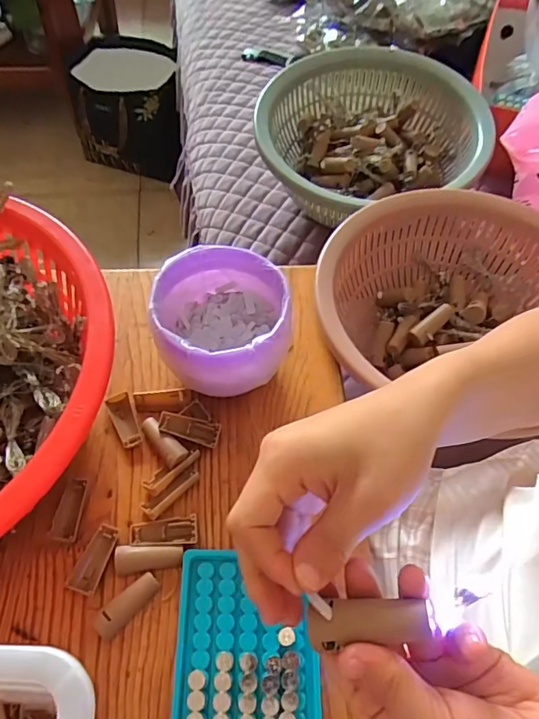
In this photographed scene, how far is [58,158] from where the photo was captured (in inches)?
55.57

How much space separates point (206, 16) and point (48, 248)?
0.90 meters

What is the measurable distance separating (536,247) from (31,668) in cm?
57.8

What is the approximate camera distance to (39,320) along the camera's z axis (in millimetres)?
387

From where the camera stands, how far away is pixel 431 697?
0.19 m

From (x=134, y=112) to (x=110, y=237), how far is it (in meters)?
0.31

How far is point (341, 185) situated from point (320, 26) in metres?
0.44

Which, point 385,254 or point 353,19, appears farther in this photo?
point 353,19

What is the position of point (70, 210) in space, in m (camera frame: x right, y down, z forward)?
(-0.500, -0.370, 1.281)

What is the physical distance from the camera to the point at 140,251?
4.236ft

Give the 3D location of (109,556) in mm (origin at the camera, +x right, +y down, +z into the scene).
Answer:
(-118, 145, 355)

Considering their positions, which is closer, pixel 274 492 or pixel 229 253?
pixel 274 492

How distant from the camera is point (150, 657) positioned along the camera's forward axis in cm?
32.5

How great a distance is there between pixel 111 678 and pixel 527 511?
32.5 cm

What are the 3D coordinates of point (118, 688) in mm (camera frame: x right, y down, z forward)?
(-99, 217, 310)

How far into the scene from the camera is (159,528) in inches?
14.50

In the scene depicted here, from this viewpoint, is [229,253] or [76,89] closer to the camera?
[229,253]

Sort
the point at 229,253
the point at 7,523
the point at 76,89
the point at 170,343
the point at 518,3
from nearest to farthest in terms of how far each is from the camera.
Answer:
the point at 7,523
the point at 170,343
the point at 229,253
the point at 518,3
the point at 76,89

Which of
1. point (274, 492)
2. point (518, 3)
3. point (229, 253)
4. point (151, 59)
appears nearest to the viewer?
point (274, 492)

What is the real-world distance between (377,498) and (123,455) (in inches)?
10.34

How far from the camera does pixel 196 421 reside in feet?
1.35

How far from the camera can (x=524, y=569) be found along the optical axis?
0.34 metres

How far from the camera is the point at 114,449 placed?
410 mm
